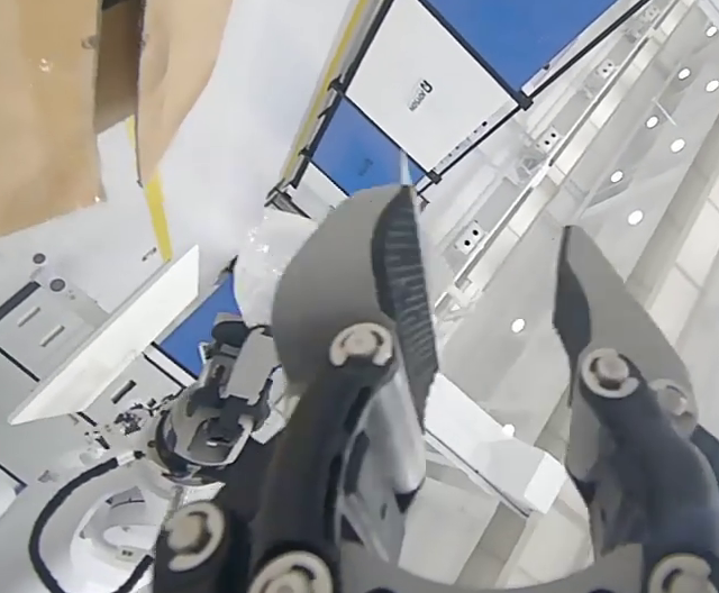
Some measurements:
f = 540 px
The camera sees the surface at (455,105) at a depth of 3.48 m.
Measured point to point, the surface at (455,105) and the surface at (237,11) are 1.71 m apart.
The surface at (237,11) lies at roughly 2.19 m from the camera.
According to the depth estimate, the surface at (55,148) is 0.33 m from the camera.
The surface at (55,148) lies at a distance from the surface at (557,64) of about 2.89 m.
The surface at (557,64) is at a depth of 2.67 m.
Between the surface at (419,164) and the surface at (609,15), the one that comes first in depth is the surface at (609,15).
